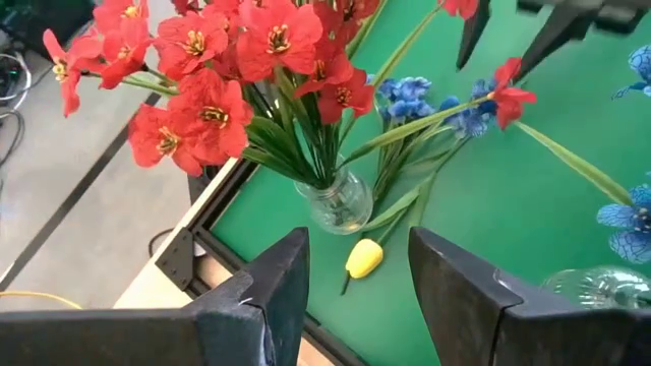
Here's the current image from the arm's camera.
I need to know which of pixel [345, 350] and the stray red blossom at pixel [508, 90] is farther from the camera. Pixel [345, 350]
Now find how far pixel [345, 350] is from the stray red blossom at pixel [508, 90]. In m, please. 0.299 m
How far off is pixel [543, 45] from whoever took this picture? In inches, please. 11.4 in
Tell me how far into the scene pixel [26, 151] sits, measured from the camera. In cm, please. 183.3 cm
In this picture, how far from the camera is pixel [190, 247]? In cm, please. 42.1 cm
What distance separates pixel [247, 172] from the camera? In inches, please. 18.0 in
